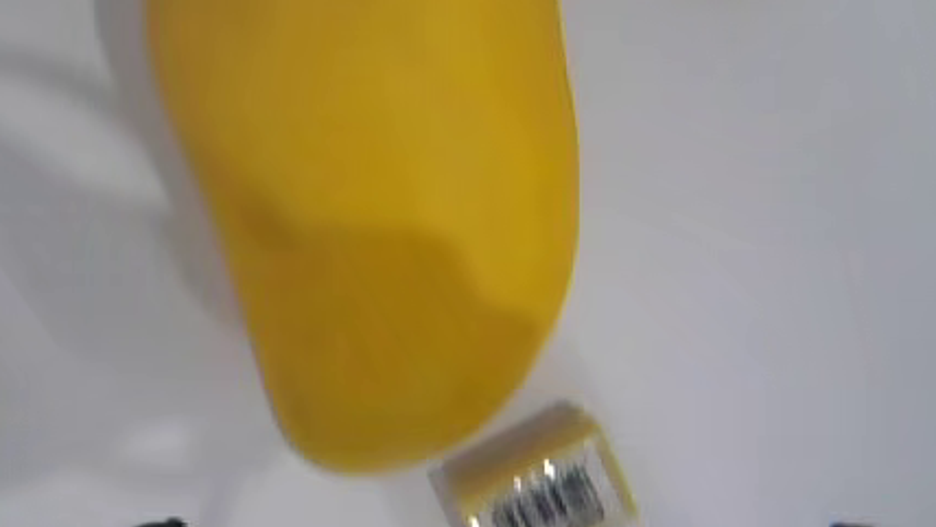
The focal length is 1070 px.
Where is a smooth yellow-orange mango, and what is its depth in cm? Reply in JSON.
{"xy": [359, 60], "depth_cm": 15.1}
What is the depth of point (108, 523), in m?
0.204
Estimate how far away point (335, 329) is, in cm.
16.2
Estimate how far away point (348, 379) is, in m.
0.165
